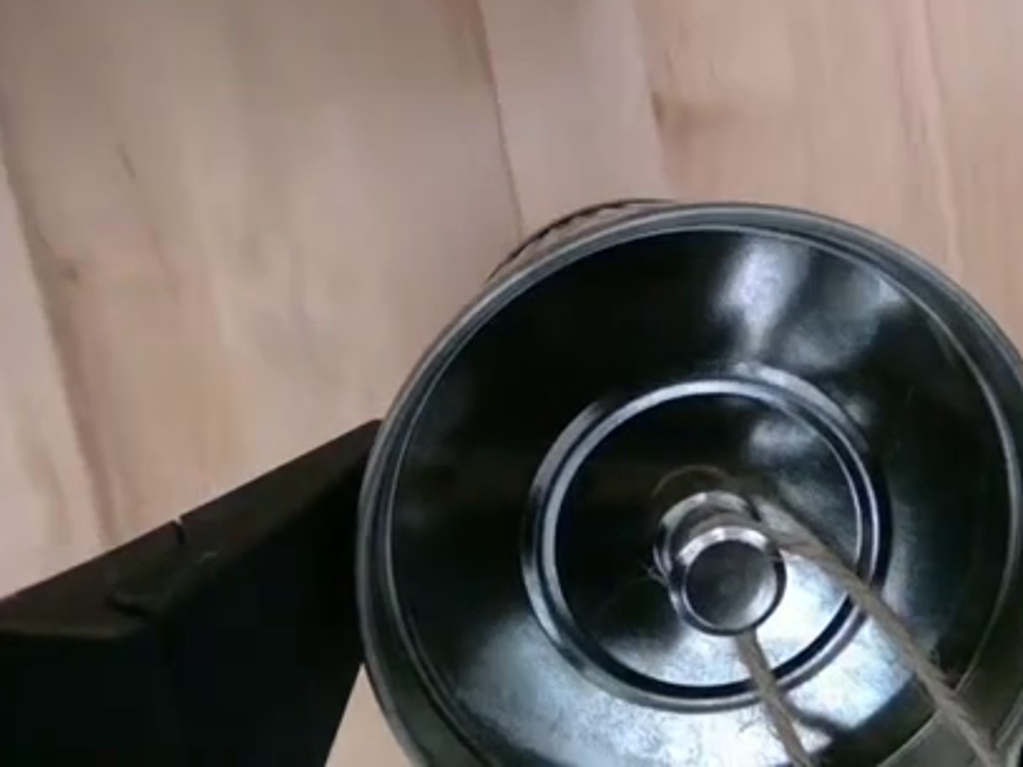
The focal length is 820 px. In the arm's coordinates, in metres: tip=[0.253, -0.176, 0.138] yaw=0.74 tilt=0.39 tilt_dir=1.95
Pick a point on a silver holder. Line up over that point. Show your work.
Silver holder: at (712, 529)
Where the gripper would land: (700, 463)
Offset right in the image: about -0.006 m
Offset up in the image: about -0.002 m
Image right, in the arm's axes = (cos(yaw), sin(yaw)) = (cos(0.74), sin(0.74)) = (0.738, 0.674)
Image up, in the arm's axes = (-sin(yaw), cos(yaw)) = (-0.674, 0.738)
Move = offset right * image right + offset up * image up = -0.006 * (0.738, 0.674) + (-0.002) * (-0.674, 0.738) = (-0.003, -0.006) m
Goal = tip + move = (0.253, -0.176) + (-0.003, -0.006) = (0.250, -0.182) m
Length of the move = sqrt((-0.003)^2 + (-0.006)^2) = 0.007 m
Already lined up (within 0.02 m)? 0.007 < 0.02, so yes
